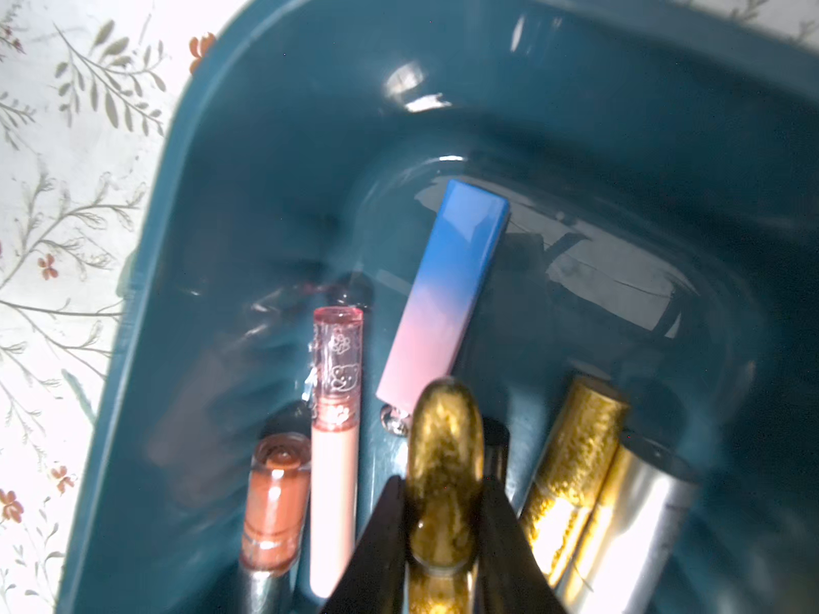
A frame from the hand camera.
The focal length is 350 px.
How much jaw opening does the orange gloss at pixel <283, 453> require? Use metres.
About 0.021 m across.

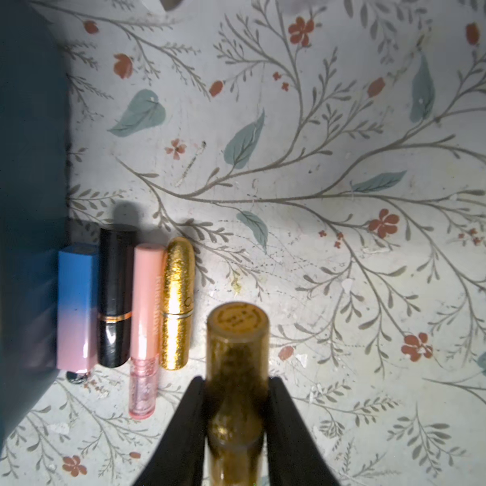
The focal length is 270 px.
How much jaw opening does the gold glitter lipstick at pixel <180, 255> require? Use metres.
About 0.017 m across.

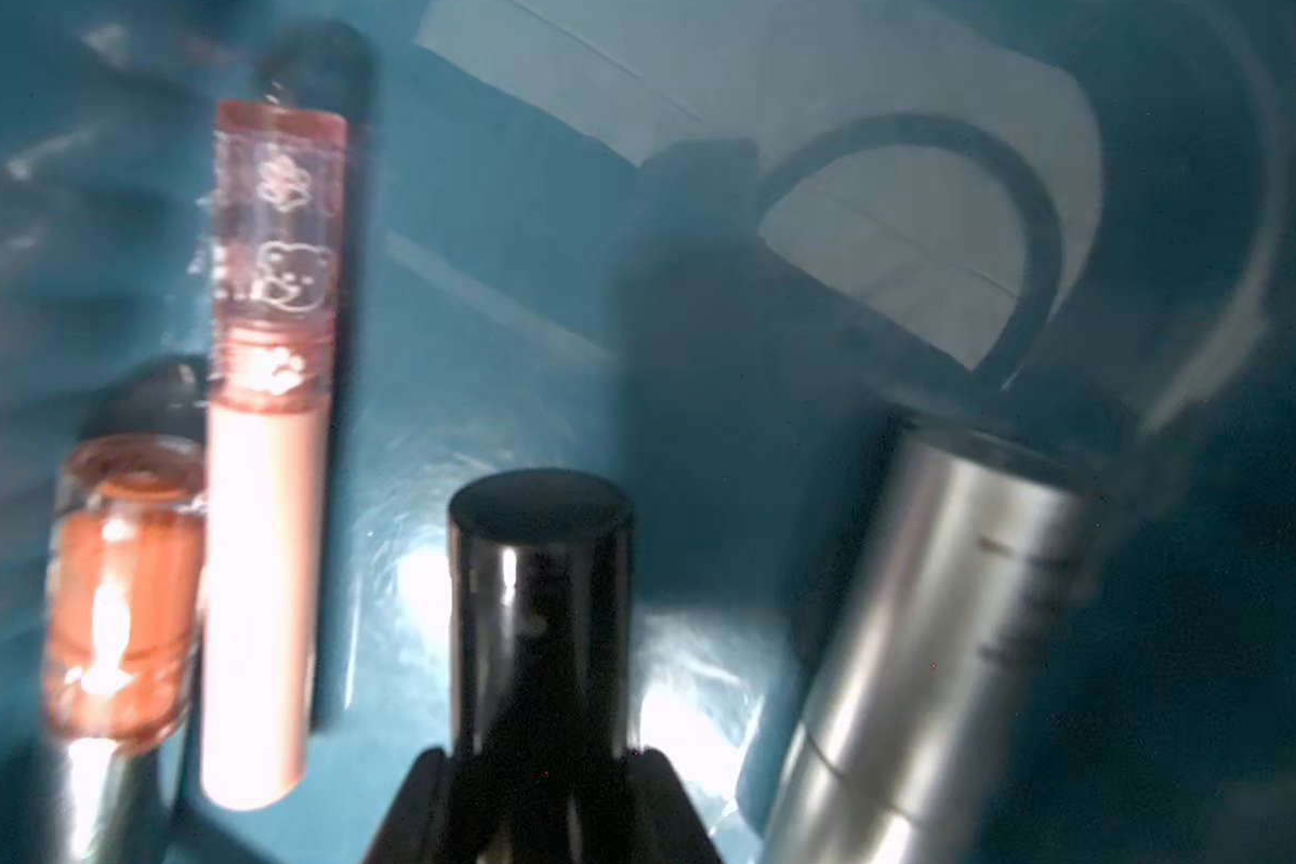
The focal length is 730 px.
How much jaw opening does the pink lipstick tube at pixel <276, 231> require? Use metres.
About 0.016 m across.

